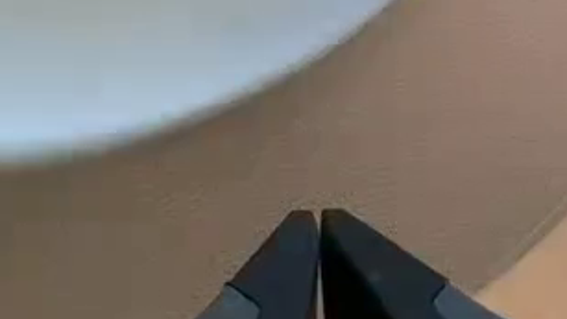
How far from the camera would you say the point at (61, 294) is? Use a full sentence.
Along the camera's viewing axis, the point at (61, 294) is 5.3 inches out.
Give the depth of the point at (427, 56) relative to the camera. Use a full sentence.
As far as I can tell, the point at (427, 56) is 5.7 inches from the camera.
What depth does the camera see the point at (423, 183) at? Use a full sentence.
The point at (423, 183) lies at roughly 5.8 inches from the camera.
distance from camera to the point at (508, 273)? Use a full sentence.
Seen from the camera, the point at (508, 273) lies at a depth of 6.0 inches.
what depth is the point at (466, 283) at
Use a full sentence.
The z-distance from the camera to the point at (466, 283) is 6.0 inches.
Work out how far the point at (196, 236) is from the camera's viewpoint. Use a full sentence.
The distance from the camera to the point at (196, 236) is 5.5 inches.
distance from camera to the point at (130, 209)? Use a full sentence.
The image puts the point at (130, 209) at a depth of 5.4 inches.
